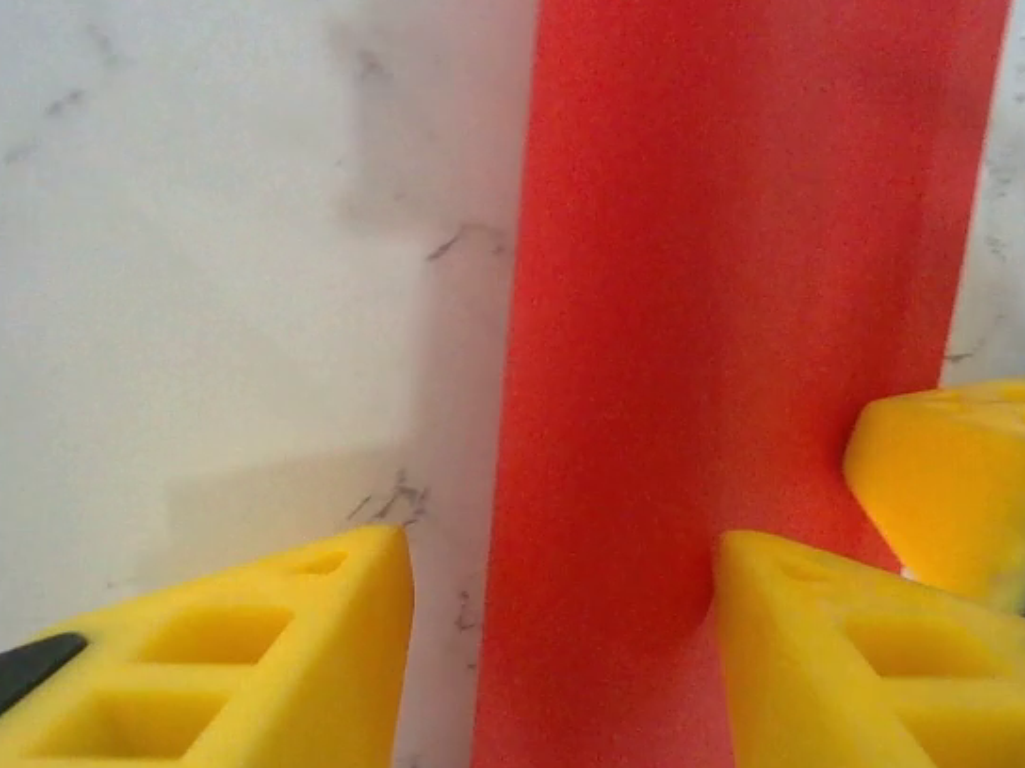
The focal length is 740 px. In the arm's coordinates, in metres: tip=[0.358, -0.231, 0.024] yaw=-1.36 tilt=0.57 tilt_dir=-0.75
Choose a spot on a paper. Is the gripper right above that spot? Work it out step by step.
Paper: pixel (711, 266)
Spot straight below the gripper: (535, 538)
Gap right in the image ~ 0.027 m
Gap up in the image ~ 0.036 m
Image right, in the arm's axes = (cos(yaw), sin(yaw)) = (cos(-1.36), sin(-1.36)) = (0.209, -0.978)
Image up, in the arm's axes = (-sin(yaw), cos(yaw)) = (0.978, 0.209)
Move = gap right * image right + gap up * image up = 0.027 * (0.209, -0.978) + 0.036 * (0.978, 0.209) = (0.041, -0.019) m
Target = tip + move = (0.358, -0.231) + (0.041, -0.019) = (0.399, -0.250) m
Distance to move = sqrt(0.041**2 + (-0.019)**2) = 0.045 m
Lined up (within 0.02 m)? 0.045 >= 0.02, so no
